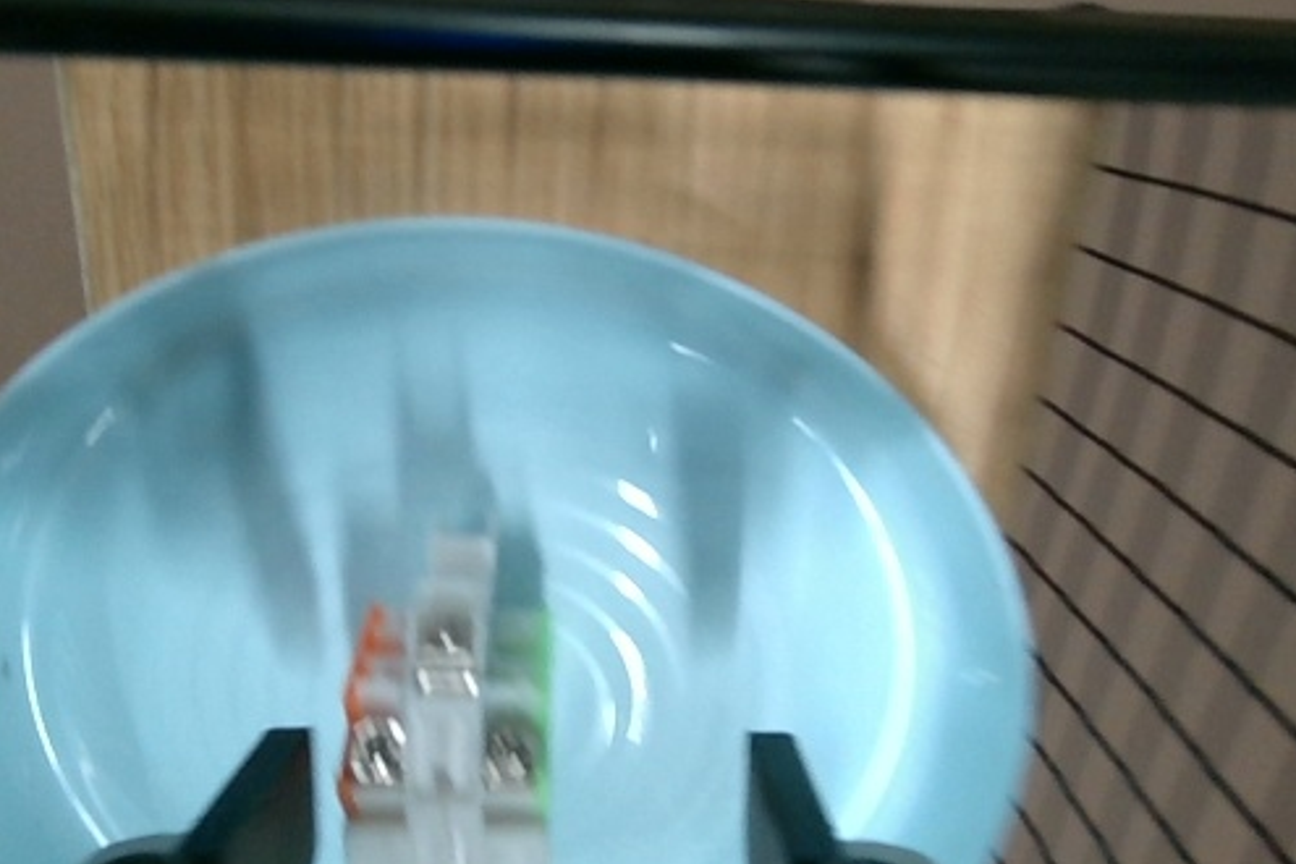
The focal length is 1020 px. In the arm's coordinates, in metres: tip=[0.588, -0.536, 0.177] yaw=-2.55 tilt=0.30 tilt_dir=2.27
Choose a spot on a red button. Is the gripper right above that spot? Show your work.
Red button: at (449, 765)
Spot straight below the gripper: (528, 811)
Gap right in the picture ≈ -0.012 m
Gap up in the picture ≈ 0.015 m
Picture right, in the arm's axes = (cos(yaw), sin(yaw)) = (cos(-2.55), sin(-2.55)) = (-0.830, -0.558)
Picture up, in the arm's axes = (-sin(yaw), cos(yaw)) = (0.558, -0.830)
Move = gap right × picture right + gap up × picture up = -0.012 × (-0.830, -0.558) + 0.015 × (0.558, -0.830) = (0.018, -0.006) m
New position = tip + move = (0.588, -0.536) + (0.018, -0.006) = (0.606, -0.542) m
Length of the move = √(0.018² + (-0.006)²) = 0.019 m
Lined up (within 0.02 m)? 0.019 < 0.02, so yes
